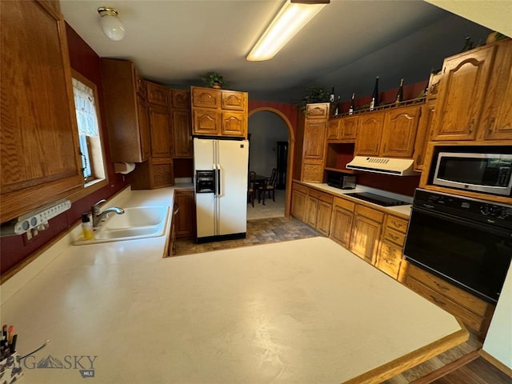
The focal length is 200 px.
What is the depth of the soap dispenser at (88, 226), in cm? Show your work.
Edges: (85, 212), (88, 240)
Actual size ≈ 19.2 cm
Size in the image = √((88 - 85)² + (240 - 212)²) = 28 px
Distance from the camera = focal length · actual size / size in the image = 200 · 19.2 / 28 = 137.1 cm
